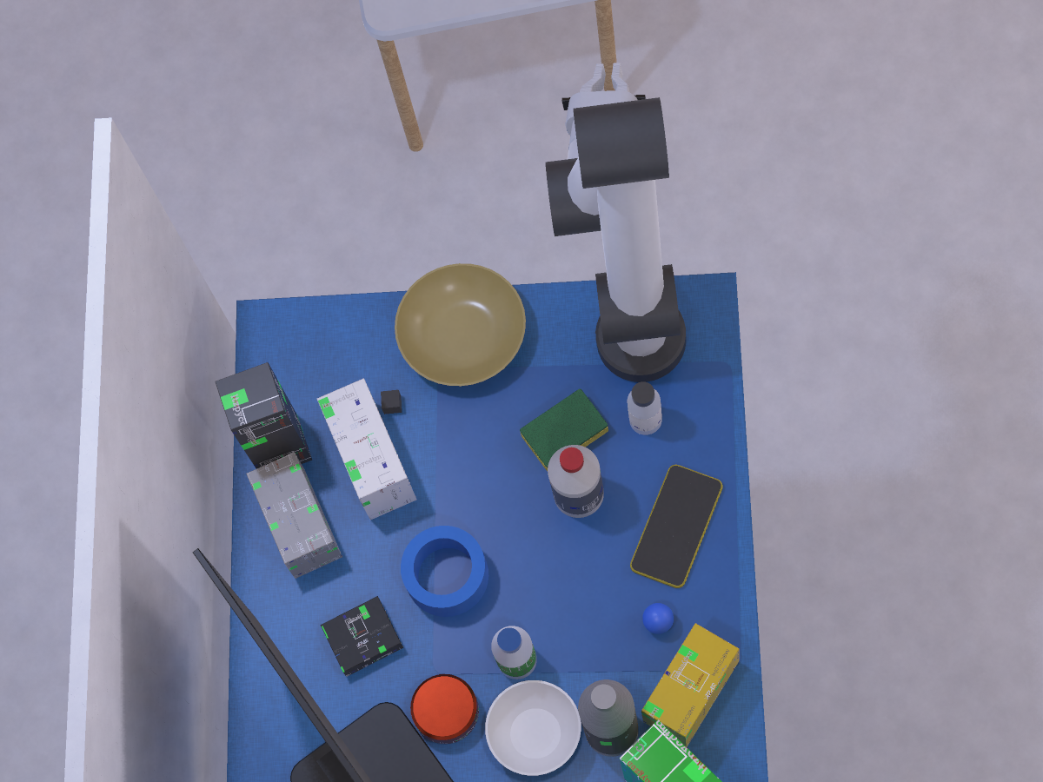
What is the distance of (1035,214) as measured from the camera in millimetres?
3999

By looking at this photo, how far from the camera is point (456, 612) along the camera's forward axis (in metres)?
2.847

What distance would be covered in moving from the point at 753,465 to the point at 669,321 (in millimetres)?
1123

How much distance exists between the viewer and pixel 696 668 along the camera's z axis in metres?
2.738

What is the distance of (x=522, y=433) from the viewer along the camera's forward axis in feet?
9.551

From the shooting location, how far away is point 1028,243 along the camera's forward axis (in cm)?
398.1

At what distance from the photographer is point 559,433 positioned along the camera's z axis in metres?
2.907

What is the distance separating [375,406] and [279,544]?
0.717 feet

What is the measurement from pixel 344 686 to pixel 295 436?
330mm

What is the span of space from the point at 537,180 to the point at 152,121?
75.8 cm

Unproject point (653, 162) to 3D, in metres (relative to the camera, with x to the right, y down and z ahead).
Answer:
(0.149, -0.259, 2.484)

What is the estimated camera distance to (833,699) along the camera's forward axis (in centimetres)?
373.2

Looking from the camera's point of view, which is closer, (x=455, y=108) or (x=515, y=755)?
(x=515, y=755)

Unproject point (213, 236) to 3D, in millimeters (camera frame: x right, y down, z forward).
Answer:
(-579, -290, 4126)

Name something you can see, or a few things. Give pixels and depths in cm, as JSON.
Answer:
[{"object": "phone", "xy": [676, 526], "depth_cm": 286.8}, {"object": "block", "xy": [391, 401], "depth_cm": 294.5}]

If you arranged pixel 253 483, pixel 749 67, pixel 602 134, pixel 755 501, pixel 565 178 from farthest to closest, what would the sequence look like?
pixel 749 67, pixel 755 501, pixel 253 483, pixel 565 178, pixel 602 134

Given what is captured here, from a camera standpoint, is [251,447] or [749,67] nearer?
[251,447]

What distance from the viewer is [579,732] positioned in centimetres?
275.3
